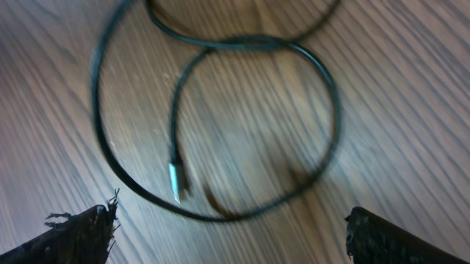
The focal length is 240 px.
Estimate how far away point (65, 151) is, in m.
0.210
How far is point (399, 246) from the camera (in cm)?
6.7
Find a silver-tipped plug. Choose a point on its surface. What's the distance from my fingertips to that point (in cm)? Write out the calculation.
Where the fingertips would meet: pixel (232, 218), depth ≈ 9.5 cm
Silver-tipped plug: pixel (178, 180), depth ≈ 18.3 cm
Ahead = object depth - fingertip depth = 18.3 - 9.5 = 8.8 cm
Right of the fingertips ≈ -4.1 cm
Down from the fingertips ≈ 0.3 cm
Total distance = √(ahead² + right² + down²) = √(8.8² + (-4.1)² + 0.3²) = 9.7 cm
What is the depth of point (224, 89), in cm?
18.4
